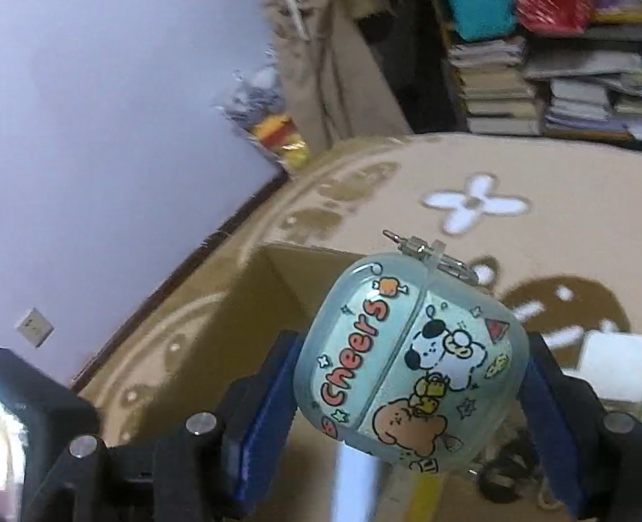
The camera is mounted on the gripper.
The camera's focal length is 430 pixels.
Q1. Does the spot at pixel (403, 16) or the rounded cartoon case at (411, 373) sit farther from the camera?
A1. the spot at pixel (403, 16)

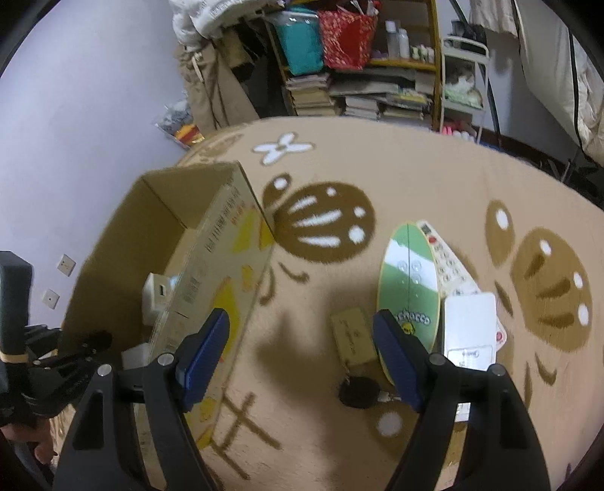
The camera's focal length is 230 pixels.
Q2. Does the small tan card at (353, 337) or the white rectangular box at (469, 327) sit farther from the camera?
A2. the small tan card

